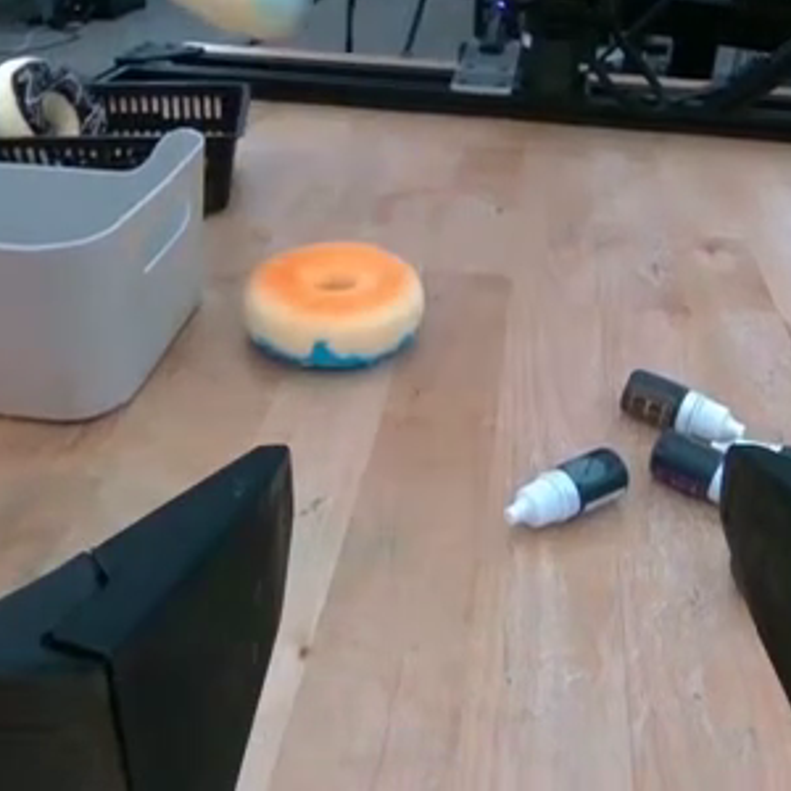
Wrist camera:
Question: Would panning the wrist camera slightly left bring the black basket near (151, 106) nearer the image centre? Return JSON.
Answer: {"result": "yes"}

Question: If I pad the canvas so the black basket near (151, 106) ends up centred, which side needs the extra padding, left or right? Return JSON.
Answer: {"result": "left"}

